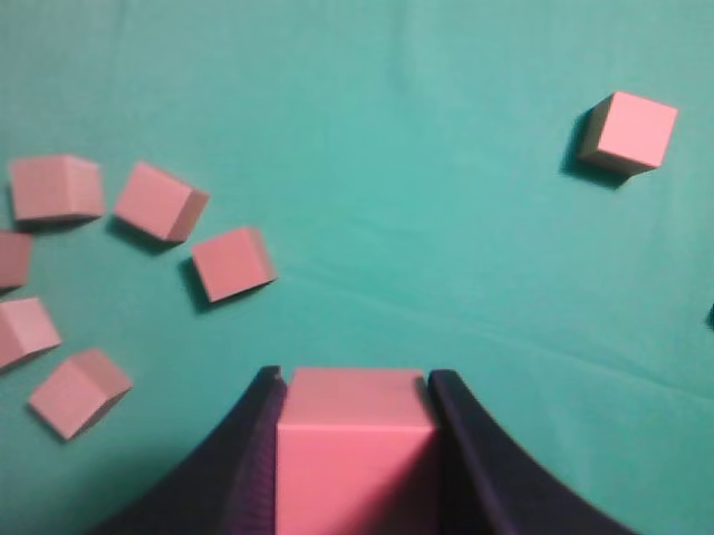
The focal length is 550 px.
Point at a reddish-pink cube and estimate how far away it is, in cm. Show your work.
Position in the image: (56, 188)
Edge pixels: (56, 155), (56, 220)
Apparent size = 220 - 155 = 65 px
Physical size ~ 3.2 cm
Distance = focal length * physical size / apparent size = 550 * 3.2 / 65 = 27.1 cm
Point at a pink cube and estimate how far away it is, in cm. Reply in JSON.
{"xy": [87, 383], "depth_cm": 27.5}
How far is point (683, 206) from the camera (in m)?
0.289
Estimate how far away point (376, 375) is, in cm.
12.6
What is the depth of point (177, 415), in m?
0.300
